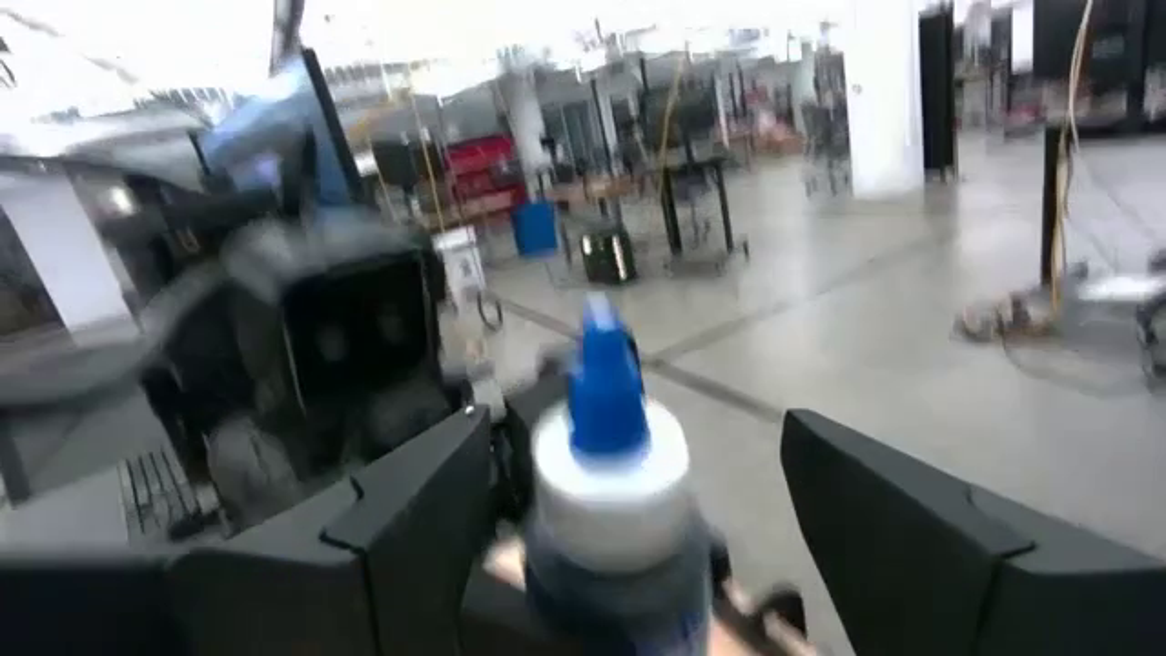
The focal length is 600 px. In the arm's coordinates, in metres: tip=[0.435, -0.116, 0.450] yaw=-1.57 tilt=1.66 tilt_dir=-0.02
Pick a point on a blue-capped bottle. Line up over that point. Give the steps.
Blue-capped bottle: at (616, 536)
Where the gripper would land: (639, 432)
Error right in the image ≈ -0.007 m
Error up in the image ≈ -0.010 m
Image right, in the arm's axes = (cos(yaw), sin(yaw)) = (cos(-1.57), sin(-1.57)) = (0.001, -1.000)
Image up, in the arm's axes = (-sin(yaw), cos(yaw)) = (1.000, 0.001)
Move = error right · image right + error up · image up = -0.007 · (0.001, -1.000) + (-0.010) · (1.000, 0.001) = (-0.010, 0.007) m
Goal = tip + move = (0.435, -0.116) + (-0.010, 0.007) = (0.425, -0.109) m
Length of the move = √((-0.010)² + 0.007²) = 0.012 m
Lined up already (within 0.02 m)? 0.012 < 0.02, so yes
